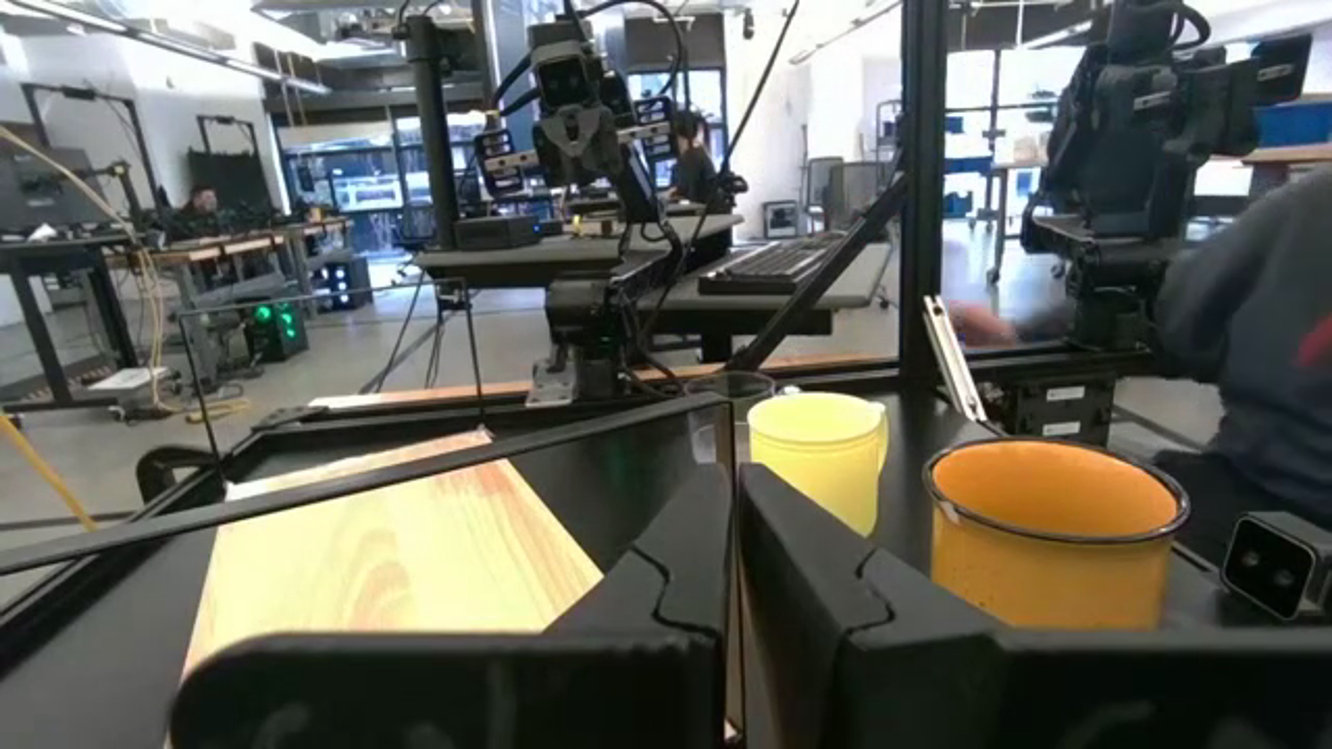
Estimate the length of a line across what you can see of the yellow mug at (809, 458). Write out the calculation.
True size ≈ 8.6 cm
Opposite edges: (751, 450), (881, 469)
Apparent size = √((881 − 751)² + (469 − 450)²) = 131 px
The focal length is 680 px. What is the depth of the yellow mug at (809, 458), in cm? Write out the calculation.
Depth = focal length × true size / apparent size = 680 × 8.6 / 131 = 44.6 cm
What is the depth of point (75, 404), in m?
3.778
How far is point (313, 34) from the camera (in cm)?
501.8
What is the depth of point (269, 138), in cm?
511.3
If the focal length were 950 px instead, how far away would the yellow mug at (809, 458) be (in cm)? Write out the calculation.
Depth = focal length × true size / apparent size = 950 × 8.6 / 131 = 62.4 cm
